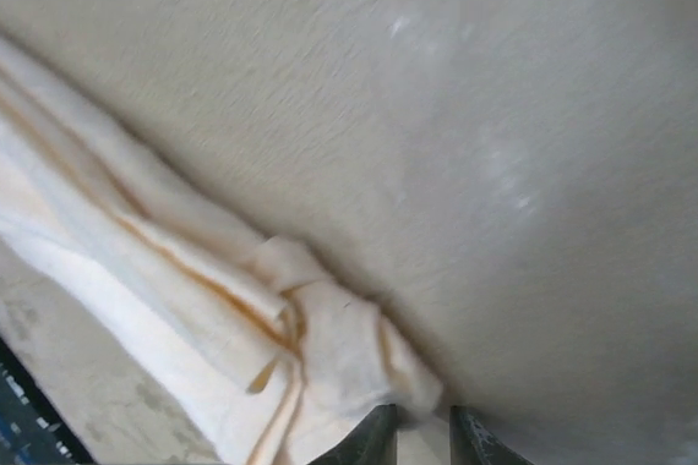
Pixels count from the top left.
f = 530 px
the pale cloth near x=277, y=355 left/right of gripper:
Left.
